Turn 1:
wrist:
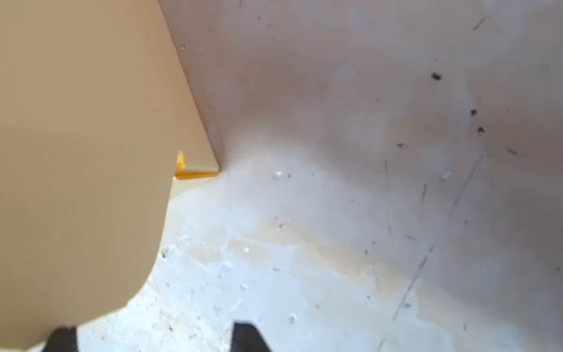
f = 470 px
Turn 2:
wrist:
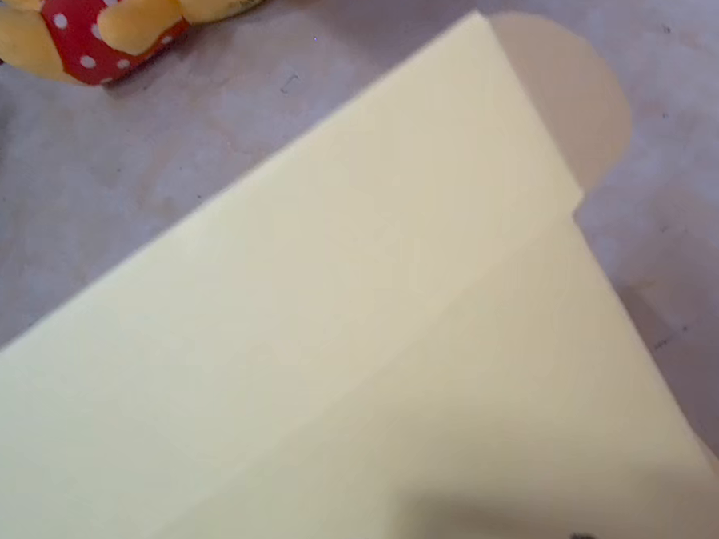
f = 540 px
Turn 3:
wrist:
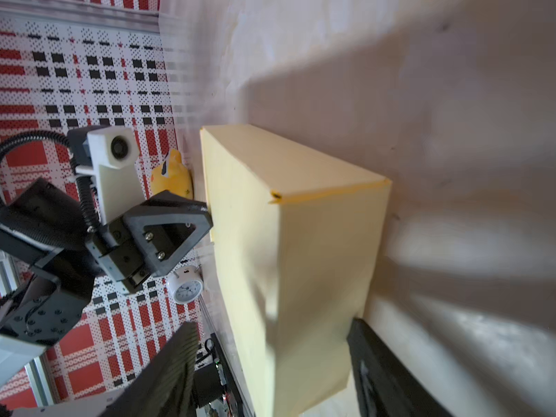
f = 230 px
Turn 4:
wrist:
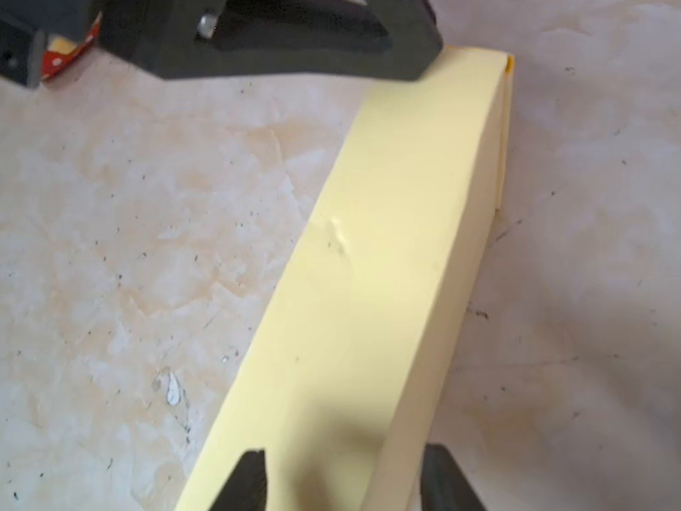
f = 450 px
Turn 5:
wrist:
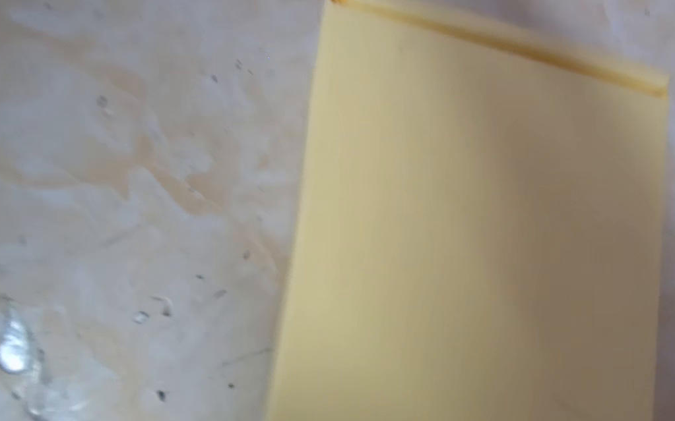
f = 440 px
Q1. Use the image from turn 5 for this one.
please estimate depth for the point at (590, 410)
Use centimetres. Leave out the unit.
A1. 10.6

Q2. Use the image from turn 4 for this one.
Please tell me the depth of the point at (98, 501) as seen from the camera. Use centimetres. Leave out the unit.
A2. 23.9

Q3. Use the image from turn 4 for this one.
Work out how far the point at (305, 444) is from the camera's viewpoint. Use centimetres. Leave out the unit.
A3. 11.2

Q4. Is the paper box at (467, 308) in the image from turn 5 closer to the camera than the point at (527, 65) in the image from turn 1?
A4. Yes

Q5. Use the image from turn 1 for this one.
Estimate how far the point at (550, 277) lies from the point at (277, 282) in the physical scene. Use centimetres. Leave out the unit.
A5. 7.9

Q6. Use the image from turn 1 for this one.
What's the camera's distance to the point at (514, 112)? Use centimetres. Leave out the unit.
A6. 16.9

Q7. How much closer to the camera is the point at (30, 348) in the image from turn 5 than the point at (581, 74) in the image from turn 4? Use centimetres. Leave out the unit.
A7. 10.1

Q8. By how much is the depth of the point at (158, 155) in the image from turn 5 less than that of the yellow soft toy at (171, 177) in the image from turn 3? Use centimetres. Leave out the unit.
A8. 31.1

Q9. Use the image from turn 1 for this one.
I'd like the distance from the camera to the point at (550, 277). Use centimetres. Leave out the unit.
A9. 16.9

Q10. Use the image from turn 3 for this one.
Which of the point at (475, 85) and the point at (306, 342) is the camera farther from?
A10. point at (306, 342)

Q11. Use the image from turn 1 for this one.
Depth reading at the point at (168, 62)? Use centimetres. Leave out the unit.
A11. 18.3

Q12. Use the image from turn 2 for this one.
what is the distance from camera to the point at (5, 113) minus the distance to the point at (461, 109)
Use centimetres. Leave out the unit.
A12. 35.3

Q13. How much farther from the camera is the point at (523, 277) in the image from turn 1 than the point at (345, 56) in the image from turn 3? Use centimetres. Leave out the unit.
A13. 7.1

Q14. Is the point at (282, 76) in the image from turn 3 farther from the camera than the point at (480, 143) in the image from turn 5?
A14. Yes

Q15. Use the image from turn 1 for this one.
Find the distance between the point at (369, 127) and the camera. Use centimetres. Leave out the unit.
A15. 17.8

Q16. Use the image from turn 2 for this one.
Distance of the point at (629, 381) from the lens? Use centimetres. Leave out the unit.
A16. 10.4

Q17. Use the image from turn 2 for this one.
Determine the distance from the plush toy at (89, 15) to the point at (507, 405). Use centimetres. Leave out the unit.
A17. 35.4

